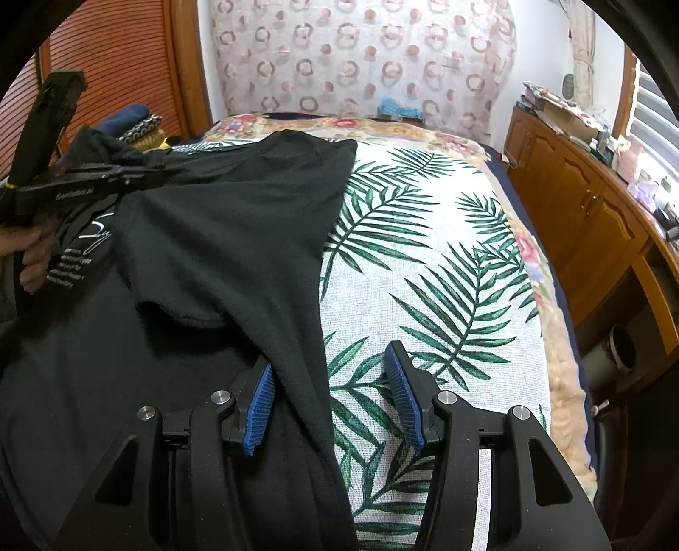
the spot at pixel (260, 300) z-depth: 130 mm
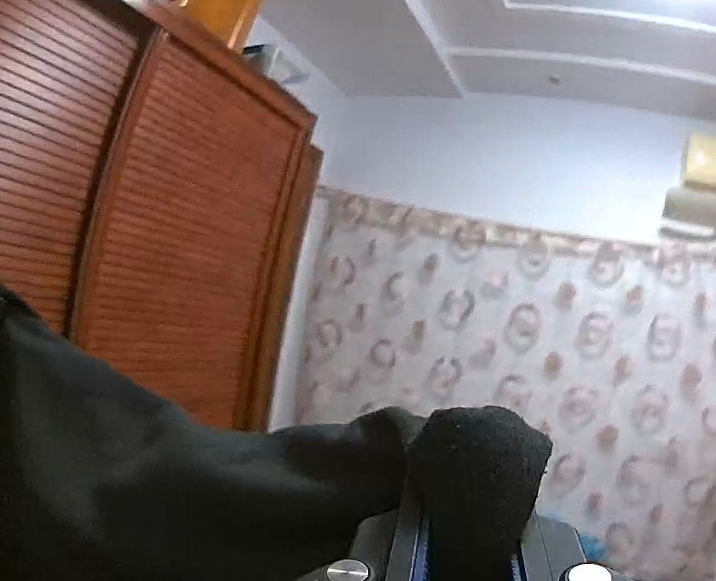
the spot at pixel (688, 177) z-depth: 1865 mm
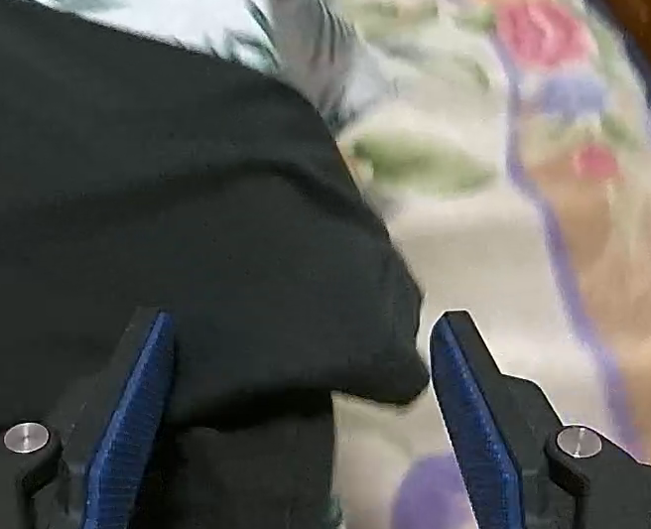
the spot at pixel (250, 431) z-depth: 127 mm
